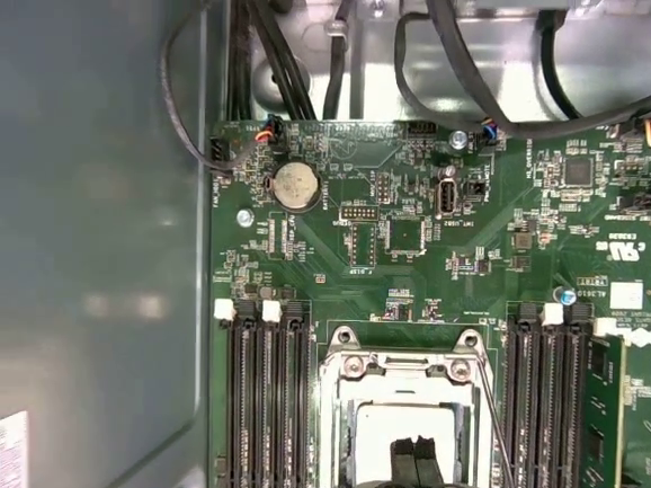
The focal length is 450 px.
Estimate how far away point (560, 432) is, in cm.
19.2
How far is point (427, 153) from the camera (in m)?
0.20
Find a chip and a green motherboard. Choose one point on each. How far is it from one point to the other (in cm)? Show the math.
Chip: at (579, 168), depth ≈ 19.1 cm
Green motherboard: at (407, 233), depth ≈ 19.7 cm
Difference in the image plane ≈ 7.9 cm
Depth difference = 19.7 - 19.1 = 0.6 cm
Total distance = √(difference in the image plane² + depth difference²) = √(7.9² + 0.6²) = 7.9 cm
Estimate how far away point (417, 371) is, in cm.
19.2
